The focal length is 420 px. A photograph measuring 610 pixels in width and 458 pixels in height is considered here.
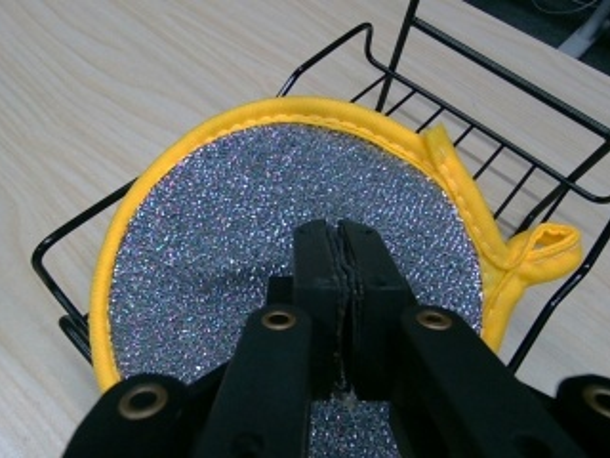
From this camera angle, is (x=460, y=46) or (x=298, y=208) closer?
(x=298, y=208)

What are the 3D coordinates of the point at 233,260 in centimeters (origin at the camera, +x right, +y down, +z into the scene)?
(-2.1, 0.9, 12.3)

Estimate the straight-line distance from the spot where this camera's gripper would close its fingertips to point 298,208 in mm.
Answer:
20

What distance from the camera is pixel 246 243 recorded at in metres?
0.124

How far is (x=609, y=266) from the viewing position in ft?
0.711

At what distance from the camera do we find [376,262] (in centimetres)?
8.6

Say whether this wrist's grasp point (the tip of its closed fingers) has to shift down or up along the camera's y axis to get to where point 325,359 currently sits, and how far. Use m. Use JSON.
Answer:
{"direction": "down", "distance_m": 0.019}

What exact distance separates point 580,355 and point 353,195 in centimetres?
14.5

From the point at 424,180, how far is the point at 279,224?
4.5 centimetres

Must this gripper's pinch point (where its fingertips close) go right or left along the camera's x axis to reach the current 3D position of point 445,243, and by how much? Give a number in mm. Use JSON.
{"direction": "right", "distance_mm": 34}

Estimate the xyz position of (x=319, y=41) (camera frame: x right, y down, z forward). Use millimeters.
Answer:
(10, -131, 288)

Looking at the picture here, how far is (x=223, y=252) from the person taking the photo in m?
0.123

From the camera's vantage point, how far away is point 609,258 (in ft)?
0.720

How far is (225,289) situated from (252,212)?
0.079ft

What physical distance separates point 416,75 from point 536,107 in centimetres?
8.0

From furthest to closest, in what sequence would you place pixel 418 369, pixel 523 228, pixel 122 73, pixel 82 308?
pixel 122 73 → pixel 523 228 → pixel 82 308 → pixel 418 369

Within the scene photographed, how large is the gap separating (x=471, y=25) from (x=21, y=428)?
0.364 meters

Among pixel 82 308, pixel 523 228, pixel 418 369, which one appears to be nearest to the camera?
pixel 418 369

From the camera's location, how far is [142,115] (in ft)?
0.795

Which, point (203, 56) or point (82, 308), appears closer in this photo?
point (82, 308)

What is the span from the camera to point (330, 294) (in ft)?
0.259

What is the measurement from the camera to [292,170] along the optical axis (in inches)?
5.06

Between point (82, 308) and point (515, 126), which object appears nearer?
point (82, 308)

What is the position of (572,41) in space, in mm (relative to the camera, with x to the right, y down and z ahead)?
(847, -595, 1324)

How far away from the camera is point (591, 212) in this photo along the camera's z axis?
23.3 cm

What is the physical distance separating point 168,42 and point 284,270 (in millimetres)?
225

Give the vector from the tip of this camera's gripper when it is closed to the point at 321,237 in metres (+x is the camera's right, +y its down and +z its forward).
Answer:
(-0.002, -0.004, -0.010)
